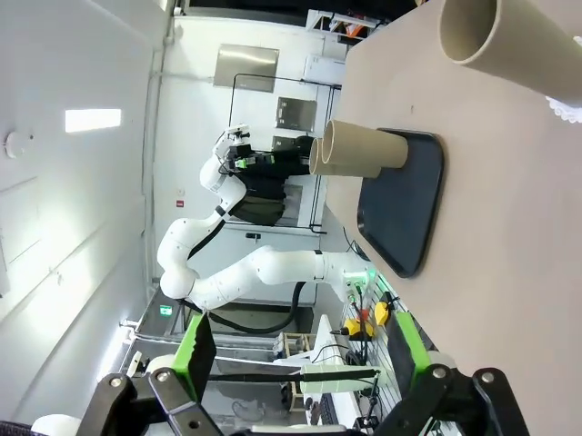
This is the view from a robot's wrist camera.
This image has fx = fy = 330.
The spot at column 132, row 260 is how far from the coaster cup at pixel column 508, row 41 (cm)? 423.1
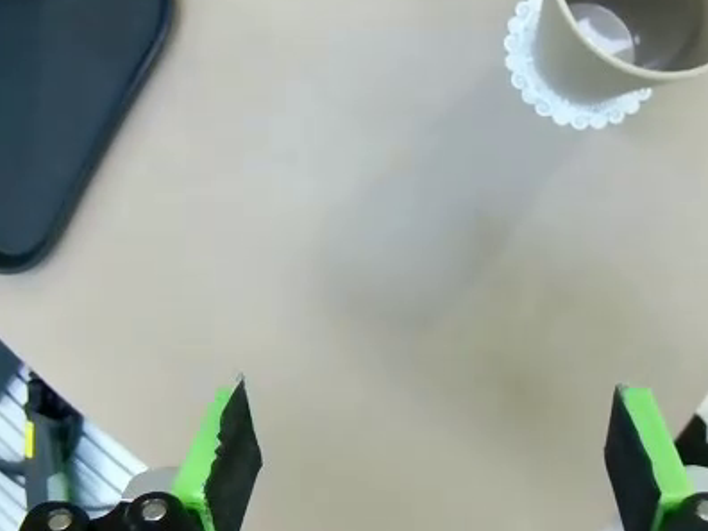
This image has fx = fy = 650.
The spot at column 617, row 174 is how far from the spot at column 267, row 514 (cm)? 32.9
